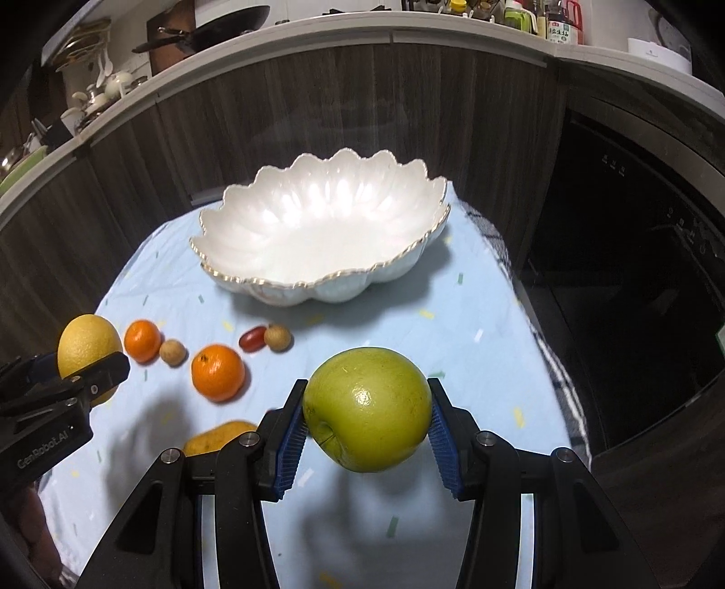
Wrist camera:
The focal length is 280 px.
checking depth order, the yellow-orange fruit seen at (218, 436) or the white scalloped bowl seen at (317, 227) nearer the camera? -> The yellow-orange fruit
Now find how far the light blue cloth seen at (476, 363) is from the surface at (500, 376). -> 0.9 inches
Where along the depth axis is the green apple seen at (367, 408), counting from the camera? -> 3.4 inches
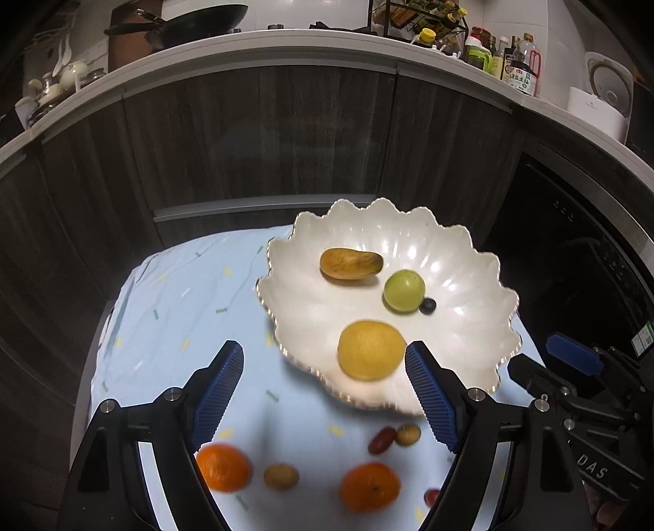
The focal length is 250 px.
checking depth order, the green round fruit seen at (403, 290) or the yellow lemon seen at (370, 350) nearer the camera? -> The yellow lemon
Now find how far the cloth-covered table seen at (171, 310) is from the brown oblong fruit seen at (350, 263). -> 8.8 inches
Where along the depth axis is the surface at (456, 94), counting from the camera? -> 15.7 inches
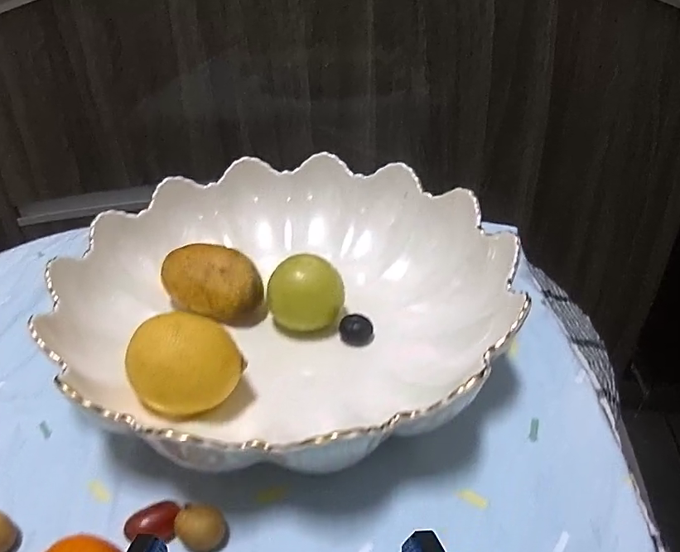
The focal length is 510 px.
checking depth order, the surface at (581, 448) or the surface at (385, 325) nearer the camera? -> The surface at (581, 448)
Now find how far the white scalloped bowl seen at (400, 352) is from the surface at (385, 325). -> 1.1 inches
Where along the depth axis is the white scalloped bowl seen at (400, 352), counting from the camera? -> 11.9 inches
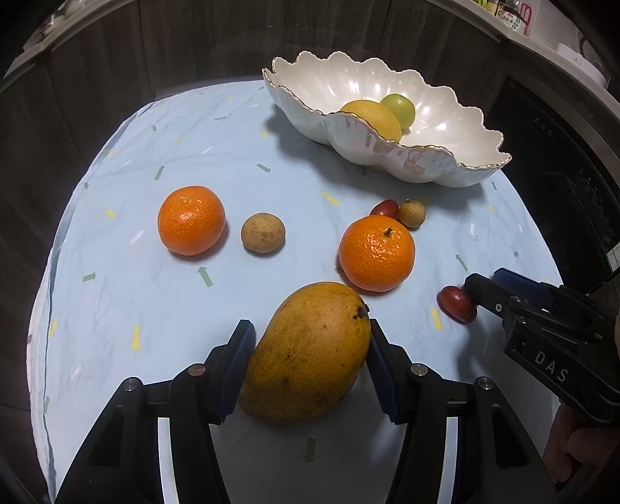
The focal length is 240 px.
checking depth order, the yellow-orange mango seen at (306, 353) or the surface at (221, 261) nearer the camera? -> The yellow-orange mango seen at (306, 353)
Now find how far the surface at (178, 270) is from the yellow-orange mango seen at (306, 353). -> 4.0 inches
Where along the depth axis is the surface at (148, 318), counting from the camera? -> 4.7 inches
